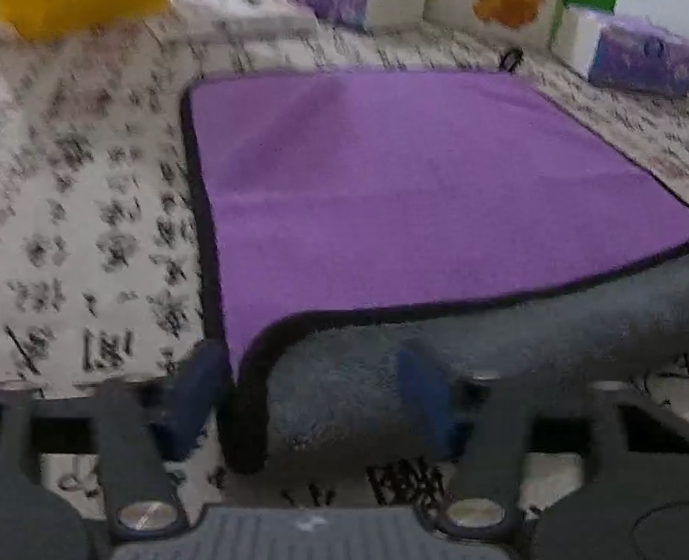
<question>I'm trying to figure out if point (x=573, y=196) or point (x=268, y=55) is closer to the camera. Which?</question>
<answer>point (x=573, y=196)</answer>
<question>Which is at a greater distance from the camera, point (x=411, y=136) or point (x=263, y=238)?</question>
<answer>point (x=411, y=136)</answer>
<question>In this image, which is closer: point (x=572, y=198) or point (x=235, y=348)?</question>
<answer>point (x=235, y=348)</answer>
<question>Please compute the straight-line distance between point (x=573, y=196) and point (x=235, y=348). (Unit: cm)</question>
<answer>20.6cm</answer>
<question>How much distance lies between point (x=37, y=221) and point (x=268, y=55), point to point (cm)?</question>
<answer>28.0cm</answer>
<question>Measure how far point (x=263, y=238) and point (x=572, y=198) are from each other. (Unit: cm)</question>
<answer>17.3cm</answer>
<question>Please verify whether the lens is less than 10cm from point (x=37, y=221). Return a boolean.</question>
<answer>false</answer>
